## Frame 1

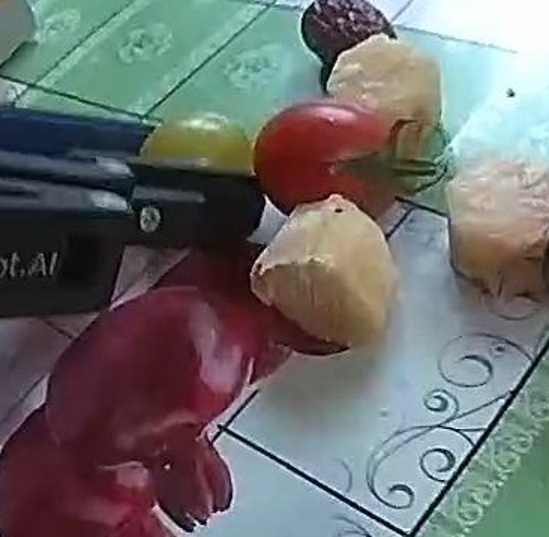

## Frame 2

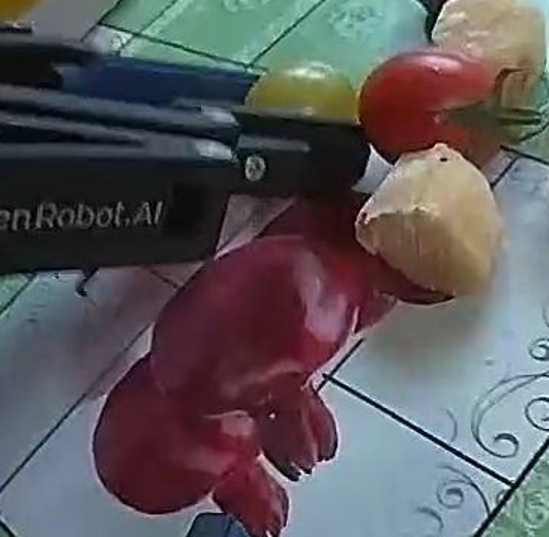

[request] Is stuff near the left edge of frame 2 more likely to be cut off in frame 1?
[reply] yes
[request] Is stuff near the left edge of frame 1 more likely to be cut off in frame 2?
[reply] no
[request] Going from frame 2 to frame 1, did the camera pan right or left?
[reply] right
